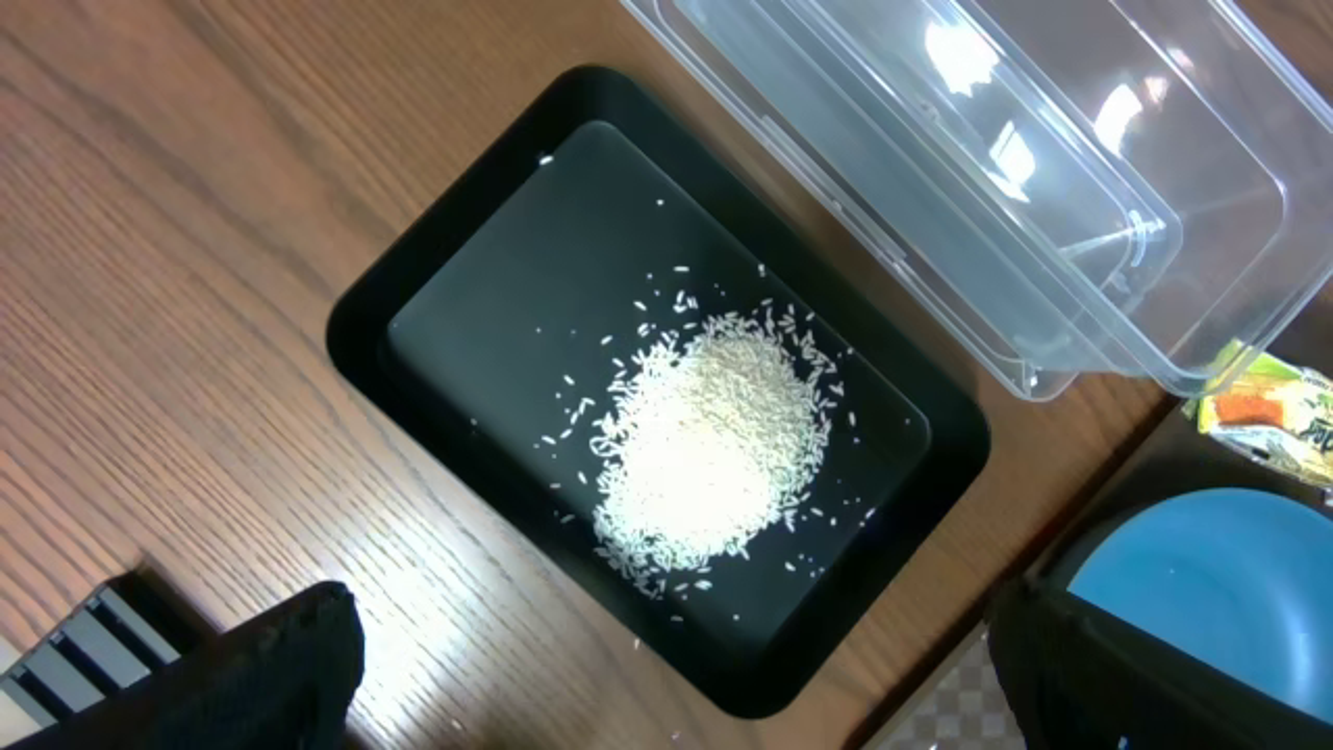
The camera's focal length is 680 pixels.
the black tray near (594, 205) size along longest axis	28.7 centimetres.
